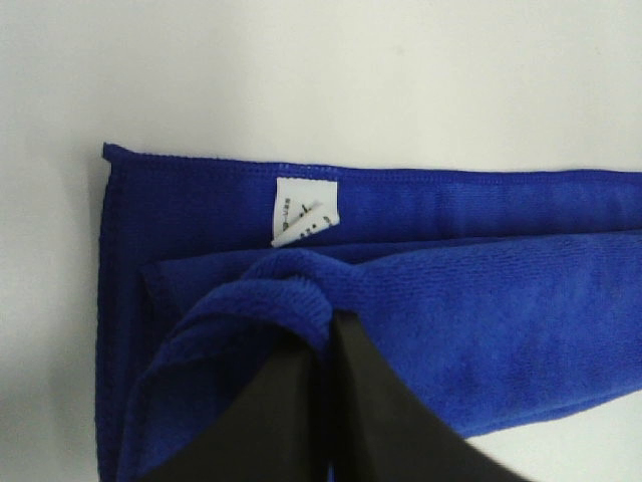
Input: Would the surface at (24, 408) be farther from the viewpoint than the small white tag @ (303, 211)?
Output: No
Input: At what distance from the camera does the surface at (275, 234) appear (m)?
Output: About 0.182 meters
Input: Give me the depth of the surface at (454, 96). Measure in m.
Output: About 0.223 meters
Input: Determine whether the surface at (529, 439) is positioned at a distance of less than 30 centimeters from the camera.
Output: Yes
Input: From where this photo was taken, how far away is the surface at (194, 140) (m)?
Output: About 0.172 meters
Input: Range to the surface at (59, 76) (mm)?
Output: About 157 millimeters
